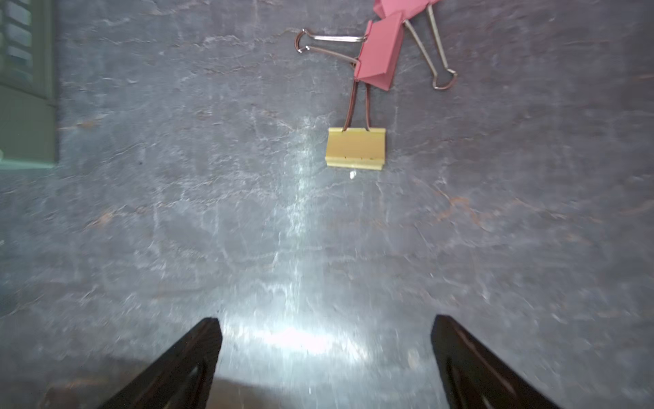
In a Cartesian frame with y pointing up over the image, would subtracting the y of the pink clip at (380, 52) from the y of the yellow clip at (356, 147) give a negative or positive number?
negative
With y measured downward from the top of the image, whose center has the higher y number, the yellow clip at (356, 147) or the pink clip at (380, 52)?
the yellow clip
